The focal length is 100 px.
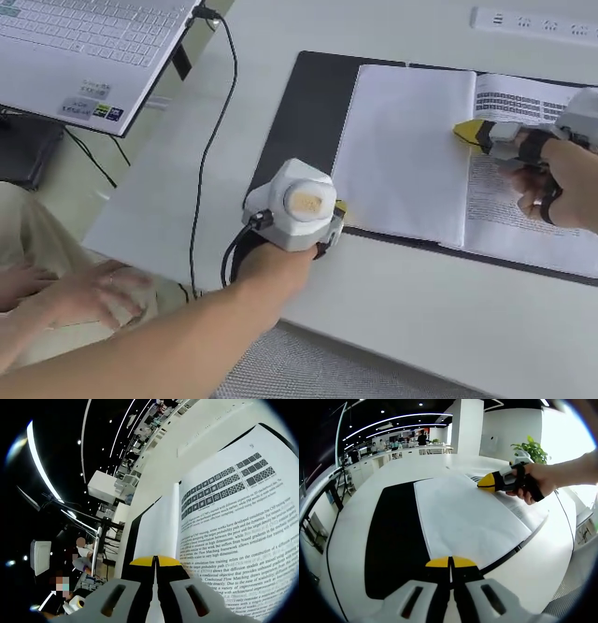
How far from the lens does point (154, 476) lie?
1.185 feet

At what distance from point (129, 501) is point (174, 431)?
11.787ft

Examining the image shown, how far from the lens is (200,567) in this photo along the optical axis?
0.072 m

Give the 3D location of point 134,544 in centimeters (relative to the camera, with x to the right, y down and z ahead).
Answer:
(-5.9, 9.6, 29.1)

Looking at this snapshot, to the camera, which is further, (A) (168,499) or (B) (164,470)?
(B) (164,470)

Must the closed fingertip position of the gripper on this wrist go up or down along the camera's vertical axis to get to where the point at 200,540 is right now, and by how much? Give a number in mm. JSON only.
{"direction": "up", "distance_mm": 35}

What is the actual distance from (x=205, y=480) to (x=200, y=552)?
0.273ft

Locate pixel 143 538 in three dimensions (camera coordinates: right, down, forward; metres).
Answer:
(-0.024, 0.061, 0.234)

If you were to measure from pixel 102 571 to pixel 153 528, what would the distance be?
1673 millimetres

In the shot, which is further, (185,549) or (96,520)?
(96,520)

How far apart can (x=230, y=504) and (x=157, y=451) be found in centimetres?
62.1

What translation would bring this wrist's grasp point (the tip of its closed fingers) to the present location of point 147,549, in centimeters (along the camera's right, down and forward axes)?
(-1.8, 1.2, 6.9)

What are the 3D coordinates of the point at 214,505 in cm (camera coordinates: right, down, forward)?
(6.0, -0.8, 8.4)

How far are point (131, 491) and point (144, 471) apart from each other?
3131 mm

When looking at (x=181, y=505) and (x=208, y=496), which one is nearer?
(x=208, y=496)

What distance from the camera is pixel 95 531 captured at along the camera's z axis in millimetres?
428

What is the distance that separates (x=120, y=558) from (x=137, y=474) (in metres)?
2.974

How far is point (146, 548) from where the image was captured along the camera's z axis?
0.199 metres

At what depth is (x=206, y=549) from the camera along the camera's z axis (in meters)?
0.076

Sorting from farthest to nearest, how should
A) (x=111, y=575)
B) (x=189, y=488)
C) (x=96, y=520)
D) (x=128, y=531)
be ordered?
(x=111, y=575) → (x=96, y=520) → (x=128, y=531) → (x=189, y=488)

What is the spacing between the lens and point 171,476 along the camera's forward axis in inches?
9.06

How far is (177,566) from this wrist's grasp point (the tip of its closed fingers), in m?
0.047

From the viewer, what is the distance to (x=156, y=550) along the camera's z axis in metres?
0.157

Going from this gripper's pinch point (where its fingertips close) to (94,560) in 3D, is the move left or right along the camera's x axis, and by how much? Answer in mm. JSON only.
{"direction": "left", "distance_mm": 296}

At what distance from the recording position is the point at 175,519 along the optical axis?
5.29 inches

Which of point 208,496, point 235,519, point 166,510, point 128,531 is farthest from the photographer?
point 128,531

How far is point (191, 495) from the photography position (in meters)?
0.120
